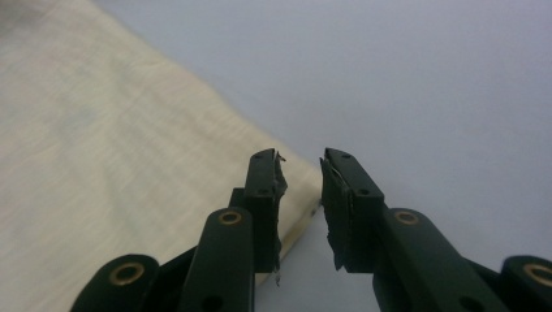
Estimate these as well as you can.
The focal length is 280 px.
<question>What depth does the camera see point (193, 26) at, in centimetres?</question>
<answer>23.5 cm</answer>
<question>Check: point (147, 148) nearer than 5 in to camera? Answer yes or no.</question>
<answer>No</answer>
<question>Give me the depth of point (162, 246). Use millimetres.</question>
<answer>138 mm</answer>
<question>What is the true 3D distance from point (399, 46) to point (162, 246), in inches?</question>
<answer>8.0 in</answer>
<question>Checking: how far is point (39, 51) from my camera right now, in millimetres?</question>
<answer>227 mm</answer>
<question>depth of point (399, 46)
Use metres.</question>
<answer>0.205 m</answer>
